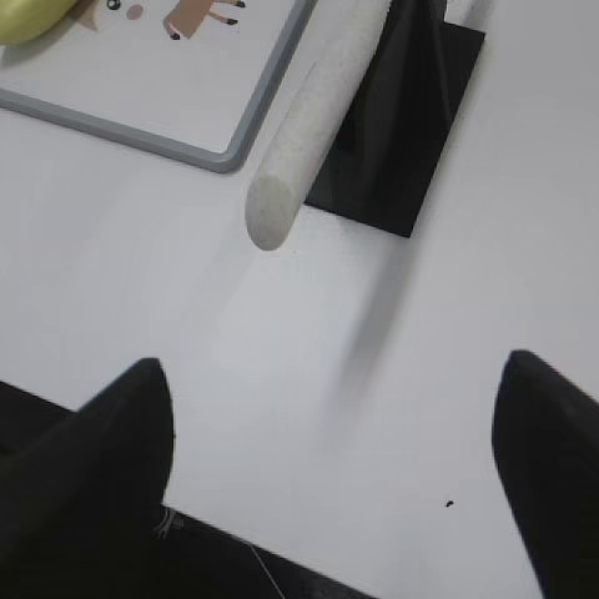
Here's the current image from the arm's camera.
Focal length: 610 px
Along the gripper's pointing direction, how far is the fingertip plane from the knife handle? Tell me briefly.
12.4 centimeters along the approach axis.

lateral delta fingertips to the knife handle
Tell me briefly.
0.5 centimeters to the left, approximately.

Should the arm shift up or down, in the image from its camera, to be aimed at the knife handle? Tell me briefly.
Direction: up.

